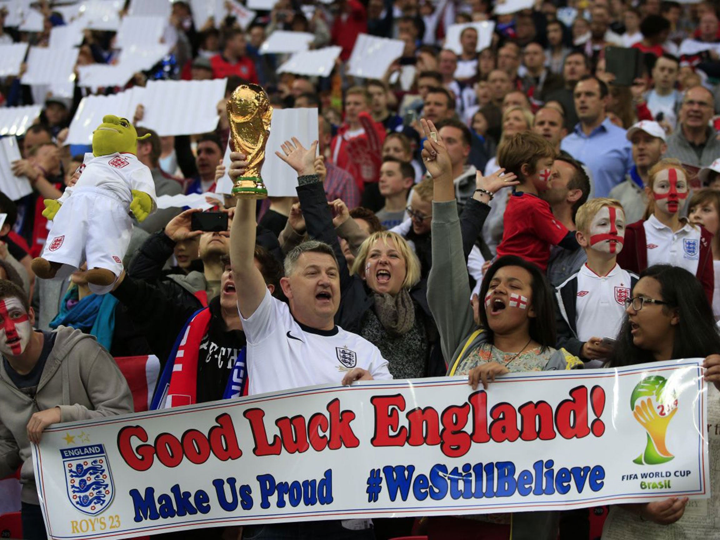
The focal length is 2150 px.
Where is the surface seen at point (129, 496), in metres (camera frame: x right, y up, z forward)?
(-1.09, -1.07, 10.16)

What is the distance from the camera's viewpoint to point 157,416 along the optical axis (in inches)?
398

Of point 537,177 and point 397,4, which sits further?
point 397,4

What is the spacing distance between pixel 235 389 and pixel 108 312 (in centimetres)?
199

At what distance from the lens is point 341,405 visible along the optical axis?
9570 mm

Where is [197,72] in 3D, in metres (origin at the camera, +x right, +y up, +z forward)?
(-1.97, 2.40, 26.08)

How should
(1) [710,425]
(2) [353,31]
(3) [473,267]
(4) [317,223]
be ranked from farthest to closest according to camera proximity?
(2) [353,31] → (3) [473,267] → (4) [317,223] → (1) [710,425]

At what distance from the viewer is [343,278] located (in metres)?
12.0

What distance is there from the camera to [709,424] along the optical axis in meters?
9.16

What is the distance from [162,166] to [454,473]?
39.6 ft

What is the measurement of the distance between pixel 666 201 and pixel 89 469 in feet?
14.0

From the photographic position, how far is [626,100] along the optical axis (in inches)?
782

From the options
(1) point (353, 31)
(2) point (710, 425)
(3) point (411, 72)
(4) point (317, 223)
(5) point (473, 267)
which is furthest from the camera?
(1) point (353, 31)

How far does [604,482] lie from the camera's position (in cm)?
918

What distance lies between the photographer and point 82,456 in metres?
10.3

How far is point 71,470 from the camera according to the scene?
10273mm

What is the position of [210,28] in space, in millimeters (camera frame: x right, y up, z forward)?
(-2267, 3657, 32531)

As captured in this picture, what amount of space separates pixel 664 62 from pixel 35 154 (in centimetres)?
640

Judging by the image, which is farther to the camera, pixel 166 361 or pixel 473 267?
pixel 473 267

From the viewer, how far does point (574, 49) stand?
1087 inches

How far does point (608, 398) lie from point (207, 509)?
194cm

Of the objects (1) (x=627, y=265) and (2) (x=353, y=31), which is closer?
(1) (x=627, y=265)

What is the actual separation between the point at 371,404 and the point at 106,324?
10.5 feet
